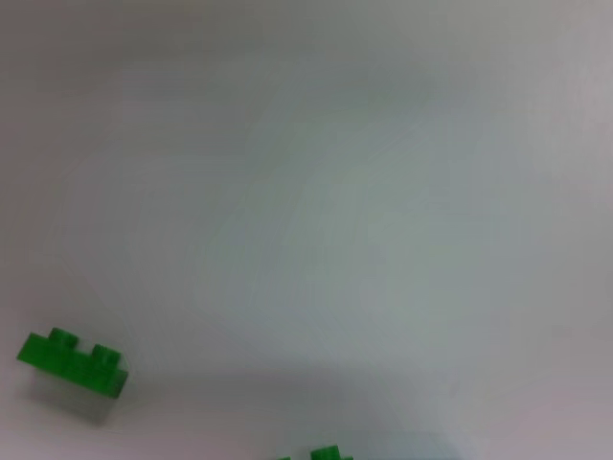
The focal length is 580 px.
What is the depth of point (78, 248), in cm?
21.6
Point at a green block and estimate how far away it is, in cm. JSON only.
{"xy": [52, 354], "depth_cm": 19.0}
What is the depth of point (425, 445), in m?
0.196
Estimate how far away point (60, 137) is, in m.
0.231
